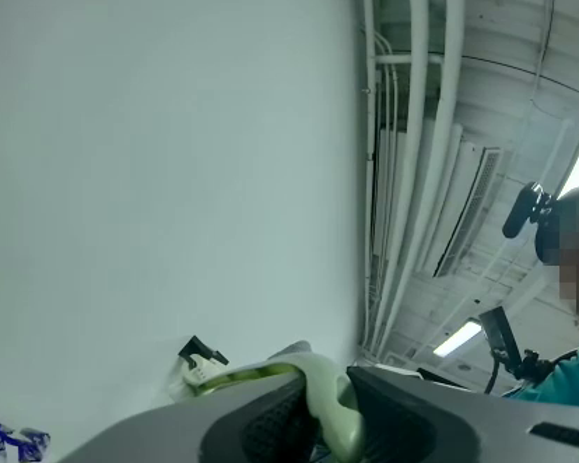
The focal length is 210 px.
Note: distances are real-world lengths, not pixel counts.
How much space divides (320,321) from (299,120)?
4.747 feet

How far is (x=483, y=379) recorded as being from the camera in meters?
1.92

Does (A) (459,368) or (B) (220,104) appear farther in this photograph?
(A) (459,368)

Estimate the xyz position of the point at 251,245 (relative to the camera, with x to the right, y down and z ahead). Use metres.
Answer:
(-0.155, 0.054, 0.862)

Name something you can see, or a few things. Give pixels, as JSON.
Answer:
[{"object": "handle", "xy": [336, 413]}]

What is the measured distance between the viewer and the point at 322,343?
1.84 metres

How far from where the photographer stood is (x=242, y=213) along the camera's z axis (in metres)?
0.79

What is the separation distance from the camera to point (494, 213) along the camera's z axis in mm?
1196

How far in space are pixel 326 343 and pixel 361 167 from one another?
1694 mm

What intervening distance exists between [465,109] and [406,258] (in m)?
1.25

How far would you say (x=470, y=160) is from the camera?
1.00 meters

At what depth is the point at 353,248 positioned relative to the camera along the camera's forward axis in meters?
1.73

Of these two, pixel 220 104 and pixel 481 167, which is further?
pixel 481 167

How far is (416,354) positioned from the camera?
2786 millimetres

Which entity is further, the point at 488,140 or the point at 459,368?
the point at 459,368

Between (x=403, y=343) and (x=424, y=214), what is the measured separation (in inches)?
111.39

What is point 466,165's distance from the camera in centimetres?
103.3

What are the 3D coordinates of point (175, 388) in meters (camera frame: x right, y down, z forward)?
(-0.472, 0.579, 0.659)
